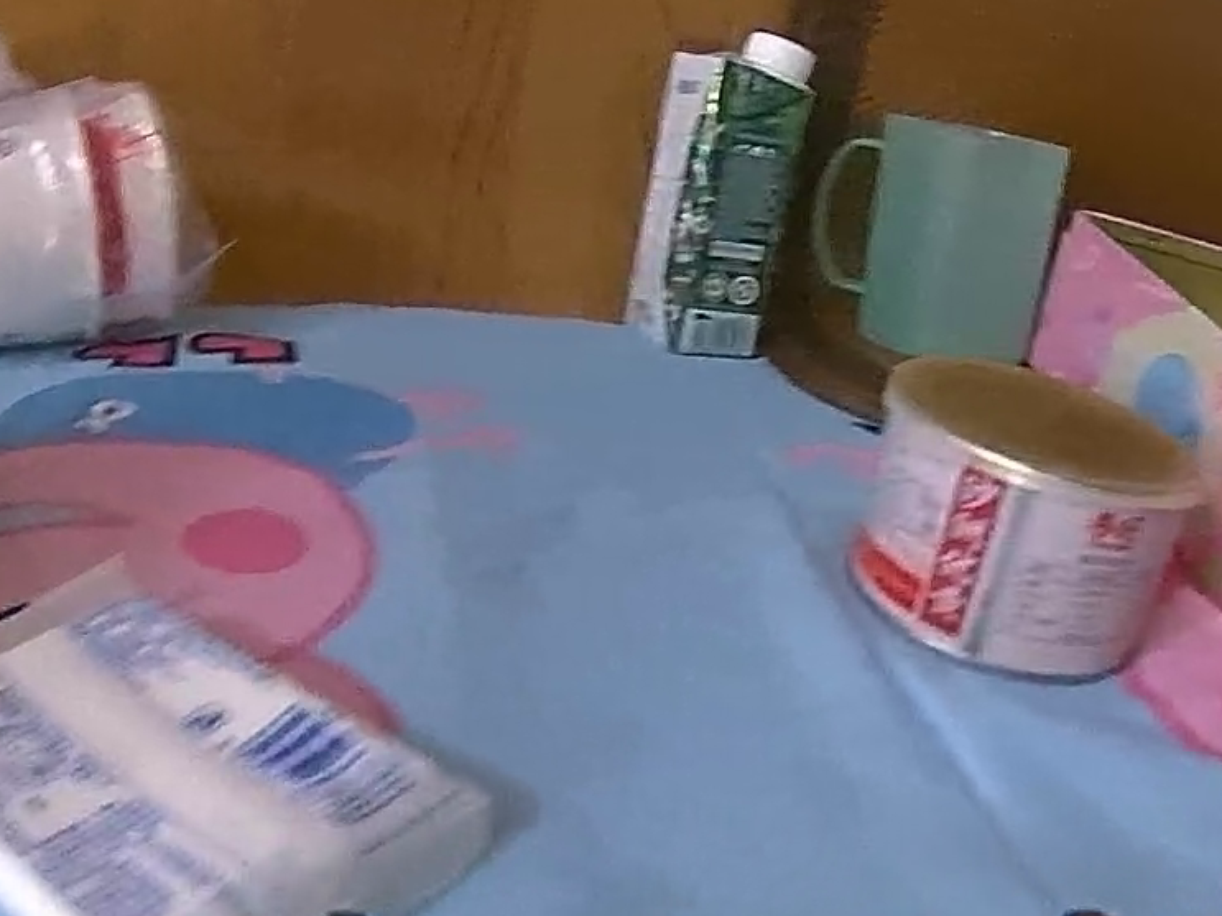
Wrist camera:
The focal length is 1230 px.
camera-to-tin at <1023, 528> distance:
28.0 cm
the tin at <1023, 528> width (real):
7.5 cm
the teal mug depth from viewpoint:
48.2 cm
